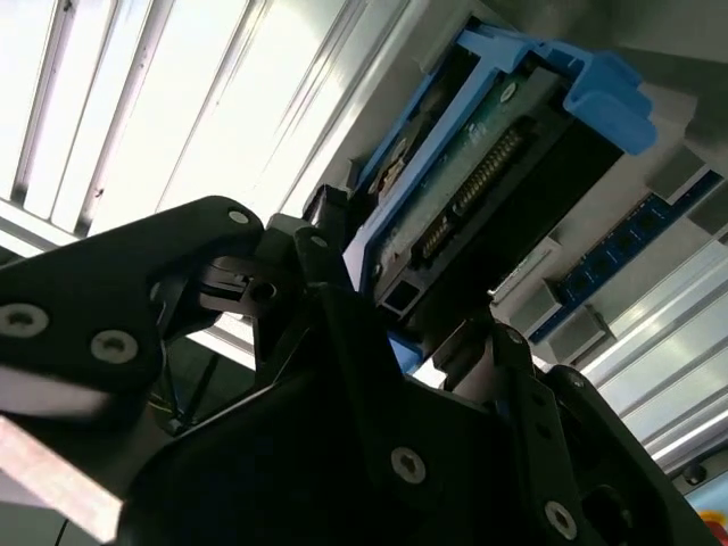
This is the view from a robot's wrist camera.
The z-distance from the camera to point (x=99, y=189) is 27.3 cm.
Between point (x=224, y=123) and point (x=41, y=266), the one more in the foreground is point (x=41, y=266).
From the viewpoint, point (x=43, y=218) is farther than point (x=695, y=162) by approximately 6.3 cm.
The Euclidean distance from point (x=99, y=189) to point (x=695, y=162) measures 33.0 cm.
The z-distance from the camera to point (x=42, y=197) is 27.7 cm.
